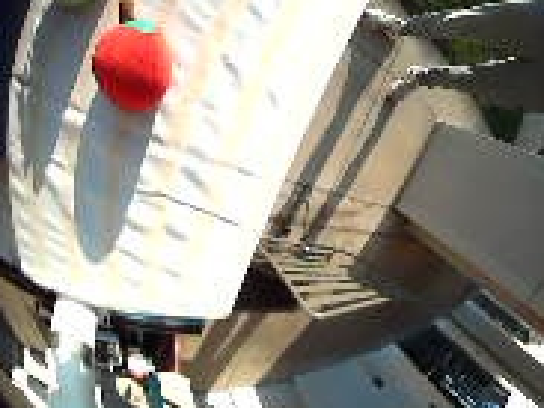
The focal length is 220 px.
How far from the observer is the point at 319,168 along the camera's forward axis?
119.7 centimetres

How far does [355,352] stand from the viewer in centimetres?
302.0

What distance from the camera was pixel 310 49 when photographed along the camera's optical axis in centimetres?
23.1

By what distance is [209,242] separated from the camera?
13.14 inches

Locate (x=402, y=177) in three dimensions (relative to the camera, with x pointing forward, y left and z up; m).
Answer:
(1.456, -0.955, 0.166)

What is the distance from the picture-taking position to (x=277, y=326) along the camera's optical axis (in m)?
1.884

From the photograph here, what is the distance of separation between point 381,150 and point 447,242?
2.533 ft

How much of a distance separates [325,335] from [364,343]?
119.6cm

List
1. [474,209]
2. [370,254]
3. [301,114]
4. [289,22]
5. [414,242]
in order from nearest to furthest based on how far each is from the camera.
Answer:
[289,22], [301,114], [474,209], [370,254], [414,242]

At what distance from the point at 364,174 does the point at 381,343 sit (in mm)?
3525

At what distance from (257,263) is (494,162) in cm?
147.6

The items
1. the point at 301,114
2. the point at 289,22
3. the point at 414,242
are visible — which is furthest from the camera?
the point at 414,242

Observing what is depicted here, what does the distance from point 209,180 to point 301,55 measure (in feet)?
0.637

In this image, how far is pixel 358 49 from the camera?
88.6cm

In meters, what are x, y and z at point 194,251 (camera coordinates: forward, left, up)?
(0.334, 0.114, -0.071)

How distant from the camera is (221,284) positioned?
1.264 feet

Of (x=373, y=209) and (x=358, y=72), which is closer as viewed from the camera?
(x=358, y=72)

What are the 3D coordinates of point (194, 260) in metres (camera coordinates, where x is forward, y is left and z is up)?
(0.342, 0.117, -0.086)

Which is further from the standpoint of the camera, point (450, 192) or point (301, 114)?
point (450, 192)

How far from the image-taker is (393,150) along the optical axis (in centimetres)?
129.8

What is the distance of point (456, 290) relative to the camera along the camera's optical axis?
367.3cm

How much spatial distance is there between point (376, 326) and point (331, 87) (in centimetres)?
304.2

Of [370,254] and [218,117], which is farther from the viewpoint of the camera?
[370,254]
